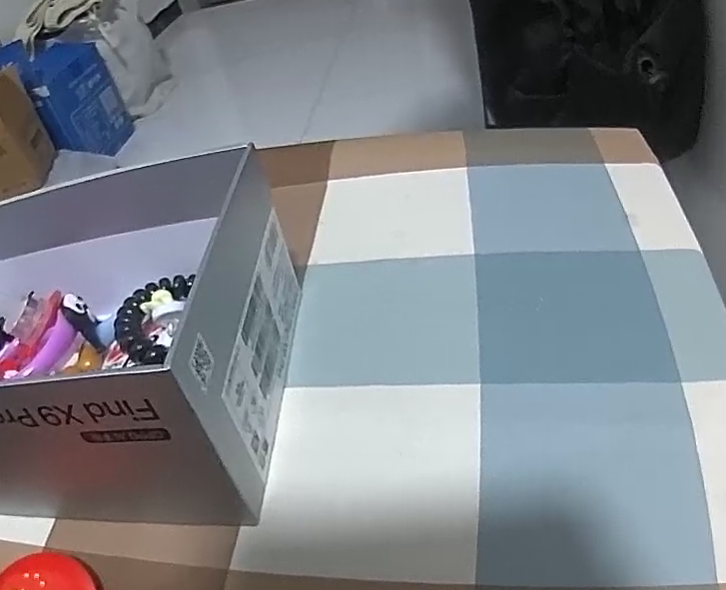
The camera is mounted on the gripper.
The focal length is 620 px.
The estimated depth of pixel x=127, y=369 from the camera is 11.5 cm.
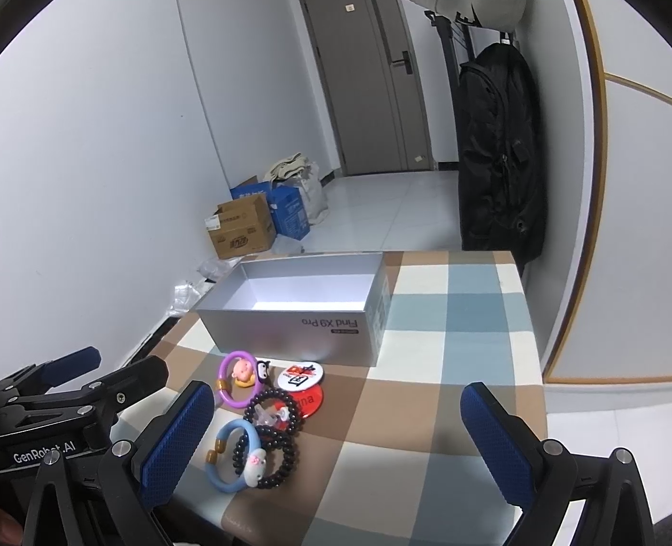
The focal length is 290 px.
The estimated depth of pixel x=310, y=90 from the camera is 218.8 cm.
